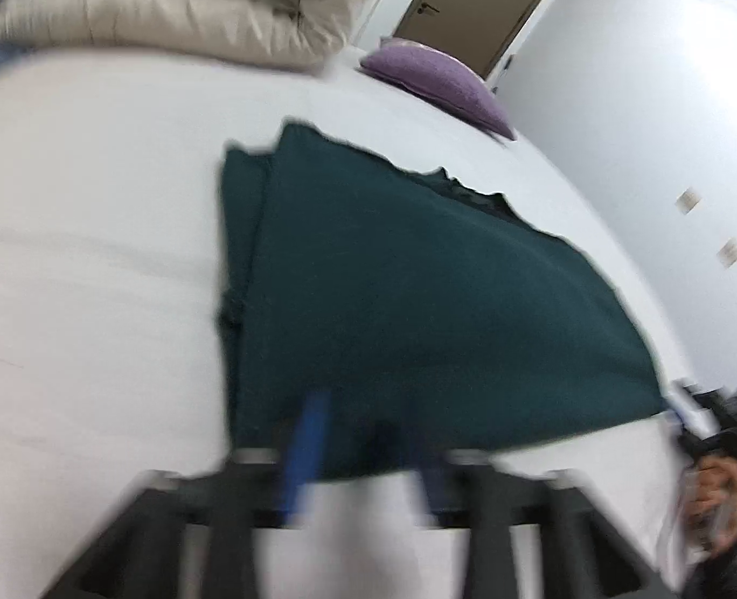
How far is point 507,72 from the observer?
1.934 metres

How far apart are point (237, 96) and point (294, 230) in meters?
0.252

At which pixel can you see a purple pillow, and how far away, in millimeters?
[439,81], 629 millimeters

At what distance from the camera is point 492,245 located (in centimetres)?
24.9

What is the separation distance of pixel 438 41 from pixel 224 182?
2.537 m

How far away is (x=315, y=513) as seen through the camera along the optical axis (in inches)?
4.23

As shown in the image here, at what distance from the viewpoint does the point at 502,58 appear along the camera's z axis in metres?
1.886

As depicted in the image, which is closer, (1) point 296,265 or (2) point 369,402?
(2) point 369,402

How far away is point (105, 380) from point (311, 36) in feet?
1.663

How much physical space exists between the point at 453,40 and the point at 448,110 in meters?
1.887

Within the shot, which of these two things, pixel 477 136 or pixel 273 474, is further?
pixel 477 136

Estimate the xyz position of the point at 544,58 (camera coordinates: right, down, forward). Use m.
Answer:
(1.264, -1.699, 1.585)

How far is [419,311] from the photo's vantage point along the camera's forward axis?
0.567 feet

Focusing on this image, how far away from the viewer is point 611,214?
1.261 metres

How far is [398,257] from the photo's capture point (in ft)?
0.628

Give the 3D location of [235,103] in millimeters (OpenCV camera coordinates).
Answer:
(-142, -213, 286)

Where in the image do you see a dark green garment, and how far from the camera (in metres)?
(412, 280), 0.183 metres

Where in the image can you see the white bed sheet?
(62, 258)

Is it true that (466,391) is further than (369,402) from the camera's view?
Yes

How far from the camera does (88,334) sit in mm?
104
